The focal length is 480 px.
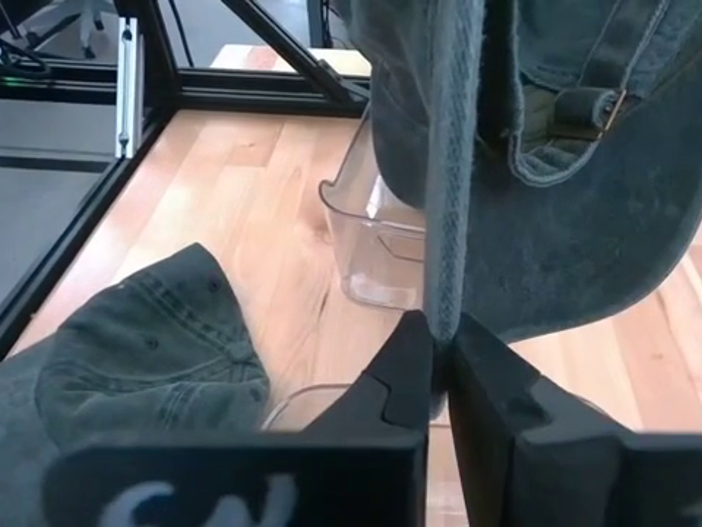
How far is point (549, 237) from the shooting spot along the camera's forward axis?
140 mm

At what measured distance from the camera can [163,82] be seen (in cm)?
58.1

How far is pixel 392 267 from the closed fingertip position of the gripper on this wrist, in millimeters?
250

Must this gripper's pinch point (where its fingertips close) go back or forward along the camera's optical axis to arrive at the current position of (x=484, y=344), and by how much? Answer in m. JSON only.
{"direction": "back", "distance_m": 0.021}

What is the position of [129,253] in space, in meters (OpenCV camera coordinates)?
(-0.196, -0.008, 0.440)

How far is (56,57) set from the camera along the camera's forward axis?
26.18 inches

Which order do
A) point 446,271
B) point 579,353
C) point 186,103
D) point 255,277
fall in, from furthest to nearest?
point 186,103, point 255,277, point 579,353, point 446,271

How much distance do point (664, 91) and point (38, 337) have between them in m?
0.43

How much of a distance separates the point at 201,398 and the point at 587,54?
0.818ft

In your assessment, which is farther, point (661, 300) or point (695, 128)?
point (661, 300)

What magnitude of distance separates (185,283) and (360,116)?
314 millimetres

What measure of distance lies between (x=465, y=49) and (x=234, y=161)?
48.0cm

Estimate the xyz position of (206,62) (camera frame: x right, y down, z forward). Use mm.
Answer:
(-198, -278, 678)

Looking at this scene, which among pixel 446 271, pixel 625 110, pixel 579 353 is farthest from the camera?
pixel 579 353

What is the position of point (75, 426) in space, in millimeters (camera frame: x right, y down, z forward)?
(-155, 92, 281)

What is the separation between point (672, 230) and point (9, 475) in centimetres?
34.6

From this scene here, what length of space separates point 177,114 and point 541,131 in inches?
21.92

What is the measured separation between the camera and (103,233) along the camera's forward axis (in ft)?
1.51

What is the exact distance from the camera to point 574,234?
0.14m

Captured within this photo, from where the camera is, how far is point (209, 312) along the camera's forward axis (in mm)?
373

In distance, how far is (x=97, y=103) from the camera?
0.62m

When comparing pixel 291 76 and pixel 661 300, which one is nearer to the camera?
pixel 661 300

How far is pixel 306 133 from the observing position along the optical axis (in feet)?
1.85

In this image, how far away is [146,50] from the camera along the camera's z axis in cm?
55.7

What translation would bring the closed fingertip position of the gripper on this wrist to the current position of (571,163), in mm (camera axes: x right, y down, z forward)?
(41, -47, 19)

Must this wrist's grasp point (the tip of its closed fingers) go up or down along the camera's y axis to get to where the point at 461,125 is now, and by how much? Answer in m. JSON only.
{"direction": "up", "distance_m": 0.043}
